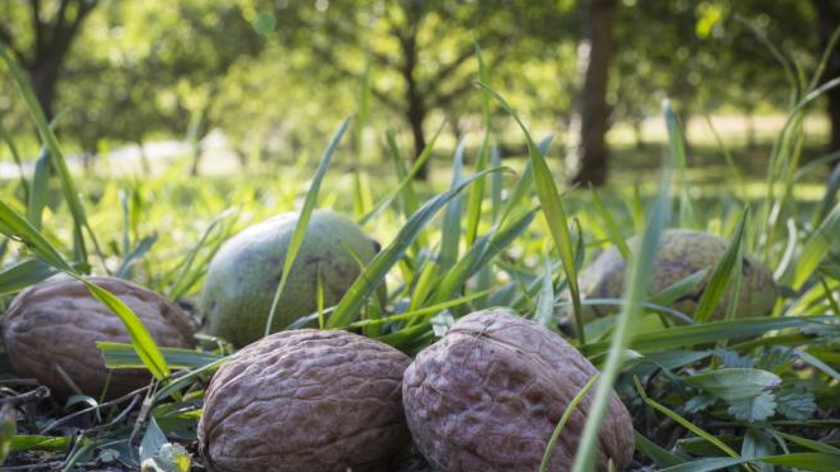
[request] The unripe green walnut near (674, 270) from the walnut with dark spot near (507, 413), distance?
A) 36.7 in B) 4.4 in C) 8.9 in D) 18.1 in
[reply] B) 4.4 in
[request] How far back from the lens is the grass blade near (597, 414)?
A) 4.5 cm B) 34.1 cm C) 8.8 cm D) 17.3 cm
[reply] D) 17.3 cm
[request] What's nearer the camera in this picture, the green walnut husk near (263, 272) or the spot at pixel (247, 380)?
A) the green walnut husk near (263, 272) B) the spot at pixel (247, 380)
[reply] B) the spot at pixel (247, 380)
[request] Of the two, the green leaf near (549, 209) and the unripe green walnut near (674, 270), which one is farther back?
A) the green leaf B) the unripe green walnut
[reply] B) the unripe green walnut
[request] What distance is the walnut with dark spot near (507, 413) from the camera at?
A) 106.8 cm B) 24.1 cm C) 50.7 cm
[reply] B) 24.1 cm
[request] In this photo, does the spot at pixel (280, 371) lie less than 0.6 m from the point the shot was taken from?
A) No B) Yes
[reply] B) Yes
